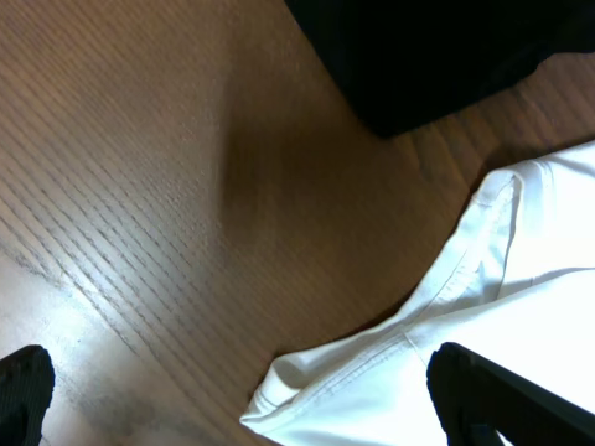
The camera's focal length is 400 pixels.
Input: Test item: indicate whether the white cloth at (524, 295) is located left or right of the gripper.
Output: right
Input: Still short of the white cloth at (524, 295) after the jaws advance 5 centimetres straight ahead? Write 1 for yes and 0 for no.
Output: 1
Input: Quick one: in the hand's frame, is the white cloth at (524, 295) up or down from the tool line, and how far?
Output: down by 5.8 centimetres
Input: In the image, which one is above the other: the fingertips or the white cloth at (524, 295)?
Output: the white cloth at (524, 295)
